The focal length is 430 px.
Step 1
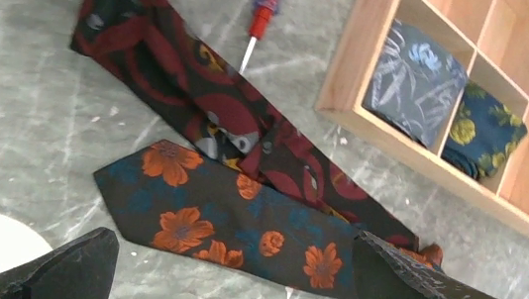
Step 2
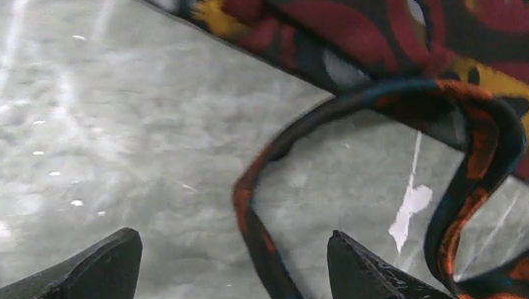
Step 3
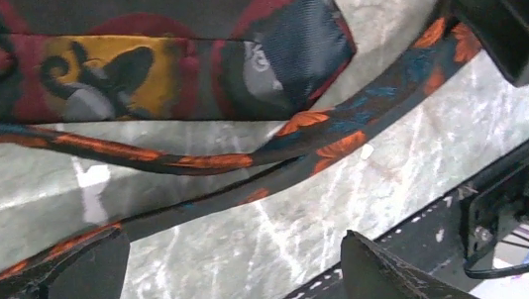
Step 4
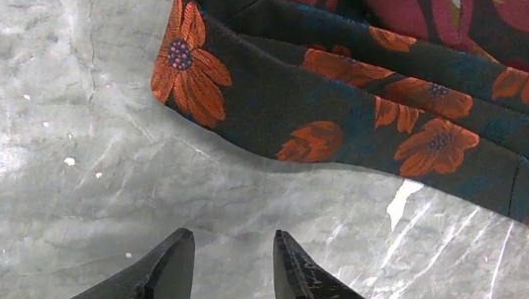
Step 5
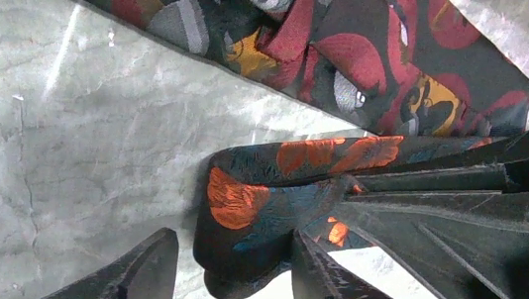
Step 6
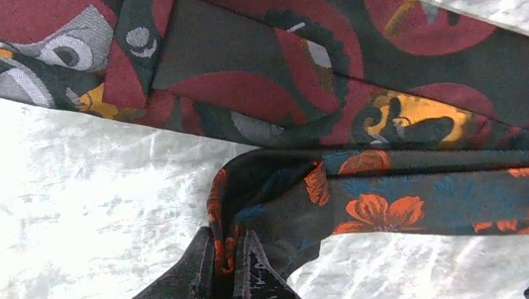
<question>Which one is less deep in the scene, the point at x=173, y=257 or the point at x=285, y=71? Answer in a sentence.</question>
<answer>Between the point at x=173, y=257 and the point at x=285, y=71, the one that comes first in depth is the point at x=285, y=71.</answer>
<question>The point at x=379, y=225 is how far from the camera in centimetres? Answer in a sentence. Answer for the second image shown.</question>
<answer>The z-distance from the camera to the point at x=379, y=225 is 20.2 cm.</answer>
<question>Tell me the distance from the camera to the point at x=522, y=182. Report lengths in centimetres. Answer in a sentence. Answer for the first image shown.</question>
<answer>The point at x=522, y=182 has a depth from the camera of 53.9 cm.</answer>
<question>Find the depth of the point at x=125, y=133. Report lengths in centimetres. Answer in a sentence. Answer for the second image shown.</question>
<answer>Relative to the camera, the point at x=125, y=133 sits at a depth of 17.8 cm.</answer>
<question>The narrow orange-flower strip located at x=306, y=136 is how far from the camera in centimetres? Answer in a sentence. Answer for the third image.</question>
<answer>The range from the camera to the narrow orange-flower strip located at x=306, y=136 is 24.2 cm.</answer>
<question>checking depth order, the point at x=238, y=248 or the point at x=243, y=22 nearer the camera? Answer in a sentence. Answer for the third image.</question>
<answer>Looking at the point at x=238, y=248 and the point at x=243, y=22, what sits nearer the lens is the point at x=243, y=22.</answer>
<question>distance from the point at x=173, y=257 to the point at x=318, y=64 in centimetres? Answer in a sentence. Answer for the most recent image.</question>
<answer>From the point at x=173, y=257 to the point at x=318, y=64 it is 10.7 cm.</answer>
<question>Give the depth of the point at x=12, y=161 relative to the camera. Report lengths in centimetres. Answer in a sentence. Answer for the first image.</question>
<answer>The estimated depth of the point at x=12, y=161 from the camera is 25.7 cm.</answer>
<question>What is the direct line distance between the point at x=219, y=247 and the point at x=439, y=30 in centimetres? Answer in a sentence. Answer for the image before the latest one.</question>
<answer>The estimated distance from the point at x=439, y=30 to the point at x=219, y=247 is 14.6 cm.</answer>
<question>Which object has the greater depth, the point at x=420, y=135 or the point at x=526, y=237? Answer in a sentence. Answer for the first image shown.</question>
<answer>Between the point at x=420, y=135 and the point at x=526, y=237, the object deeper in the scene is the point at x=526, y=237.</answer>
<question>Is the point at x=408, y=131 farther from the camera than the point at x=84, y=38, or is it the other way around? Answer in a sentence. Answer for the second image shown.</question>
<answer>Of the point at x=408, y=131 and the point at x=84, y=38, the more distant from the viewpoint is the point at x=408, y=131.</answer>
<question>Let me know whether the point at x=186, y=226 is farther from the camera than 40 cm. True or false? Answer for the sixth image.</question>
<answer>False</answer>
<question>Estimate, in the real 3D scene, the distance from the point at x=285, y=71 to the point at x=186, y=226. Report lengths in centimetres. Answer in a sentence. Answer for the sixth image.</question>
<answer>The Euclidean distance from the point at x=285, y=71 to the point at x=186, y=226 measures 8.2 cm.</answer>
